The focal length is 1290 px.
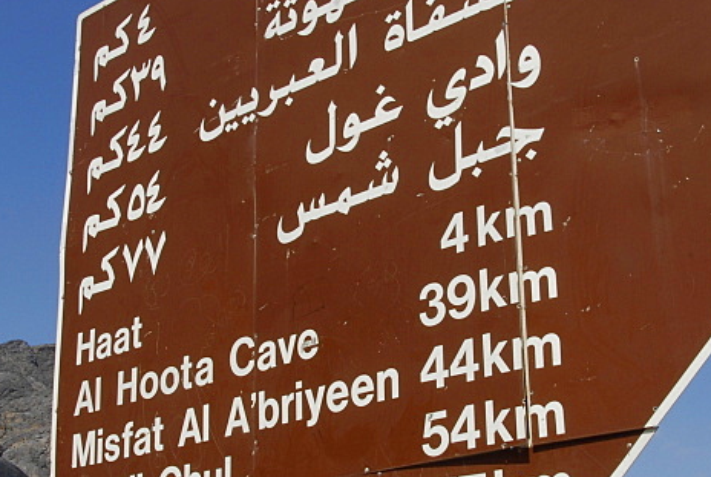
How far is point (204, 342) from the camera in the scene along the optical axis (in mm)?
6087

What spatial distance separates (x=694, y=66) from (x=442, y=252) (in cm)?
120

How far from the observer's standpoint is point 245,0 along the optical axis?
6.44 m

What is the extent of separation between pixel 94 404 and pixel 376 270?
84.3 inches

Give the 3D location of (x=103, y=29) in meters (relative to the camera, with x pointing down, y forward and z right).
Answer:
(-1.20, 7.47, -1.45)

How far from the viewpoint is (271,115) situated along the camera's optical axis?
604 cm

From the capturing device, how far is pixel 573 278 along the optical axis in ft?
15.0

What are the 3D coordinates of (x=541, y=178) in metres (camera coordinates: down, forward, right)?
(-0.22, 4.79, 0.69)

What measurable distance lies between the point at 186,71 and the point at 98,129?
845 mm

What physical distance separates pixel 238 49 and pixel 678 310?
2949 mm

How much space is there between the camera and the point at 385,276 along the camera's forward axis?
17.2 feet

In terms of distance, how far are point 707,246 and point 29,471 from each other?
66717 millimetres

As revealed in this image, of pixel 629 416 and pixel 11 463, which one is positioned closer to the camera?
pixel 629 416

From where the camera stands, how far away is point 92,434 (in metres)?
6.65

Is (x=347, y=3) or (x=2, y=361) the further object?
(x=2, y=361)

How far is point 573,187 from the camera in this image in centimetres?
467

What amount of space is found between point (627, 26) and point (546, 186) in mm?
647

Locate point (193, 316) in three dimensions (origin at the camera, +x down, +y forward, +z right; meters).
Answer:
(0.38, 6.19, -0.78)

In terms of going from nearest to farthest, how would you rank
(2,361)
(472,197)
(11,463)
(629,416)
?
1. (629,416)
2. (472,197)
3. (11,463)
4. (2,361)

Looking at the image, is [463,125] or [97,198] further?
[97,198]

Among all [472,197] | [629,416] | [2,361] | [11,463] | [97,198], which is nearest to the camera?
[629,416]

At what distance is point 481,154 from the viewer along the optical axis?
5.02 metres

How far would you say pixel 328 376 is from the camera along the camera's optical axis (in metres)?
5.36
